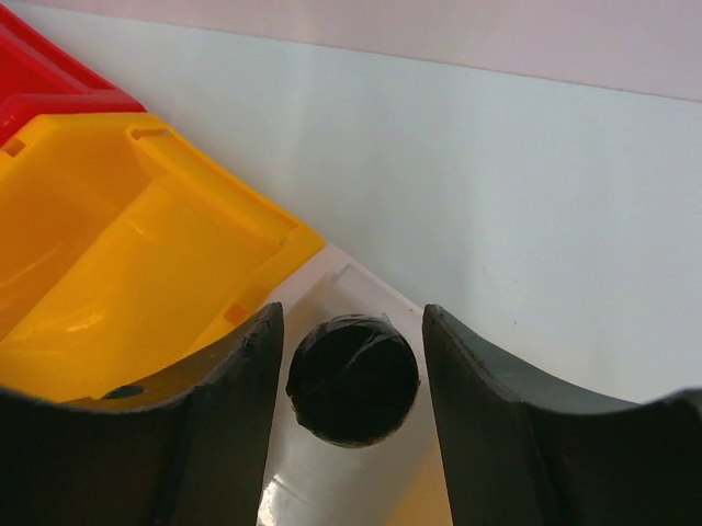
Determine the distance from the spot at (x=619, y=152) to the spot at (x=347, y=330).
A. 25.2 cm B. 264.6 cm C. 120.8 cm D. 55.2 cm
A. 25.2 cm
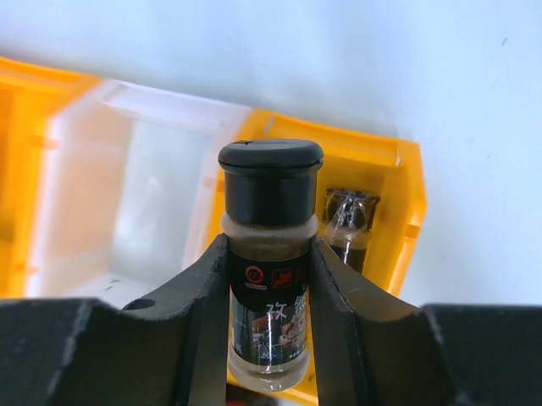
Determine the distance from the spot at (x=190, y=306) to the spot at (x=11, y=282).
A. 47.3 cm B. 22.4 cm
B. 22.4 cm
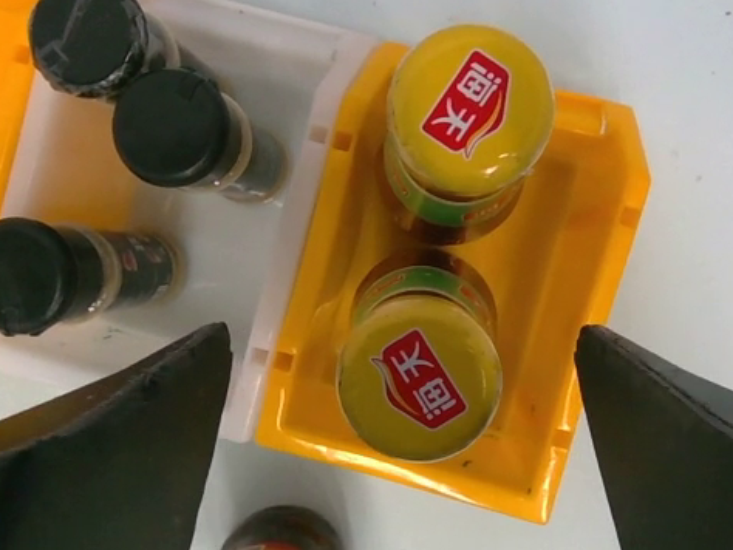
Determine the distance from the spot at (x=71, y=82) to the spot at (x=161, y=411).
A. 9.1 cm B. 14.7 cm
B. 14.7 cm
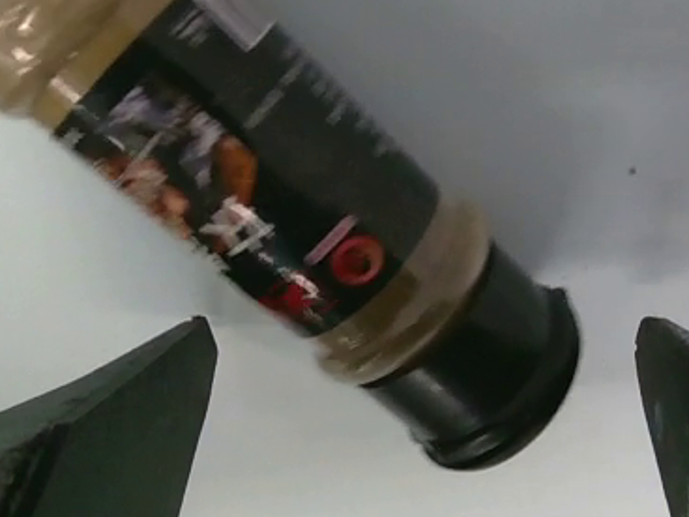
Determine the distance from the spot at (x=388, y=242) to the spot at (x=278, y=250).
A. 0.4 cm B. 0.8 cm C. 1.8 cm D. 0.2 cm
C. 1.8 cm
